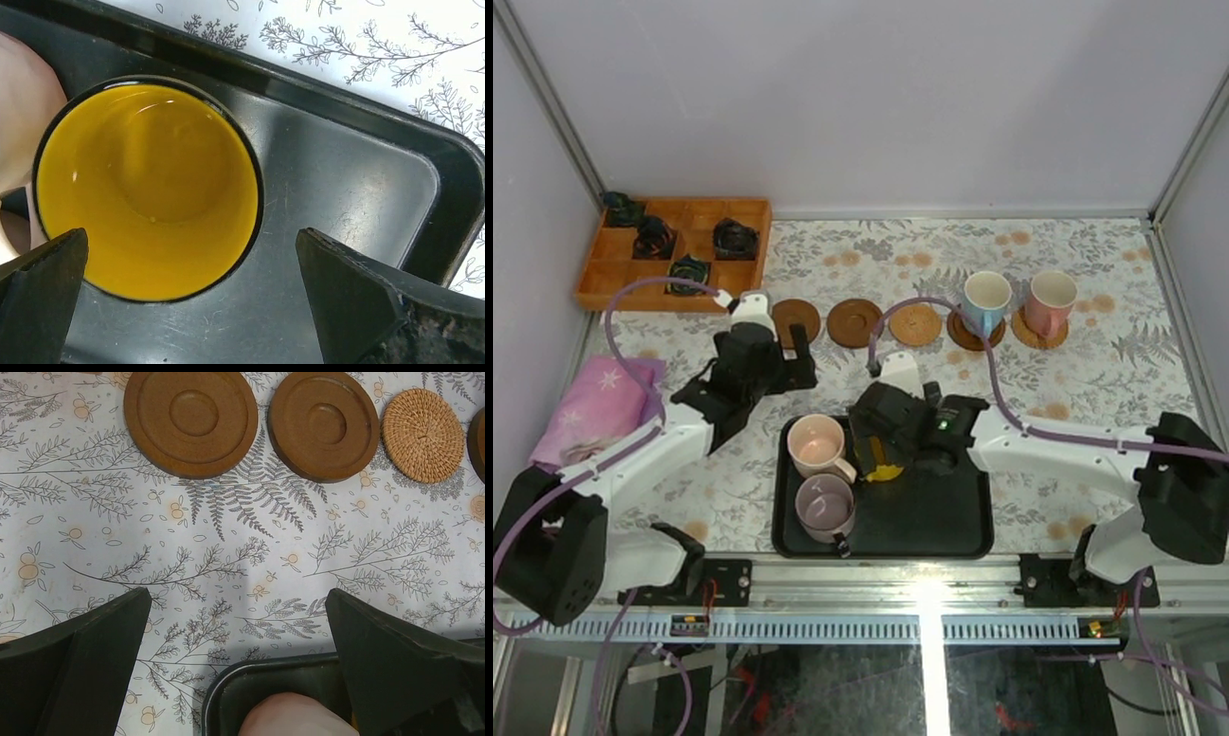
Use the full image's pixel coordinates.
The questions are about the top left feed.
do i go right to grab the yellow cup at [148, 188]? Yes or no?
no
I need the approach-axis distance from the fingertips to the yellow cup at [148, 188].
0.056 m
